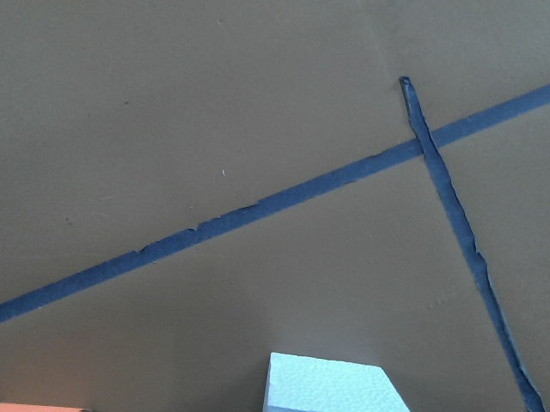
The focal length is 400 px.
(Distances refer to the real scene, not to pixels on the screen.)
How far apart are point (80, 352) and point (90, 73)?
152 millimetres

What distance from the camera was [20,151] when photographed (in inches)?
8.58

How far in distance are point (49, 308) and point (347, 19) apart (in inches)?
8.92

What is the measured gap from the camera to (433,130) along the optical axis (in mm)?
218

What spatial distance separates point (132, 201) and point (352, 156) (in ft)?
0.40

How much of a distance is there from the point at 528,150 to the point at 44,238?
26.8 cm

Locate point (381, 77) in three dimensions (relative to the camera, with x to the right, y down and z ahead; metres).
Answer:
(0.058, -0.072, 0.219)

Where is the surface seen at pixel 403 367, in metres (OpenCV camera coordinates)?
(0.069, 0.086, 0.214)

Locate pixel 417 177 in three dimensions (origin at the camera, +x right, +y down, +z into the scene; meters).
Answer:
(0.077, -0.017, 0.217)

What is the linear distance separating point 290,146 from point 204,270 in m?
0.08

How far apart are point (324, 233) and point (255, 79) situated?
0.302ft

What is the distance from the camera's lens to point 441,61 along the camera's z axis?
0.720 feet

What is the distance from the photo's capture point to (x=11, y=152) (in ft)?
0.71

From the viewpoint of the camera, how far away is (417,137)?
0.22 m

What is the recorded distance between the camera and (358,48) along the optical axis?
0.22m

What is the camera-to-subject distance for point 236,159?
21.8 centimetres

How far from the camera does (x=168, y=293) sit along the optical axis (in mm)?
216

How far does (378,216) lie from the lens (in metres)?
0.22
